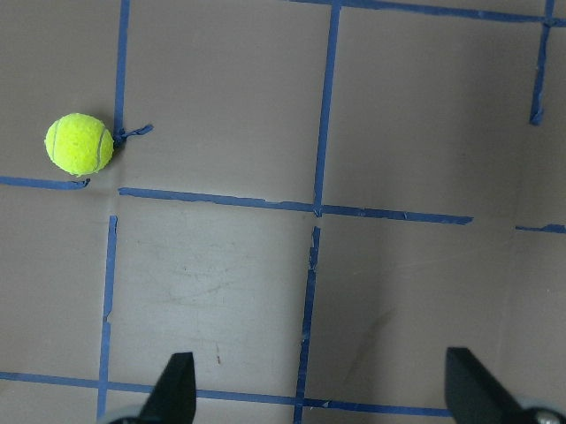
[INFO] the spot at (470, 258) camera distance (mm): 491
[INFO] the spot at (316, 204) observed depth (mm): 485
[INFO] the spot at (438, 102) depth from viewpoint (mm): 477
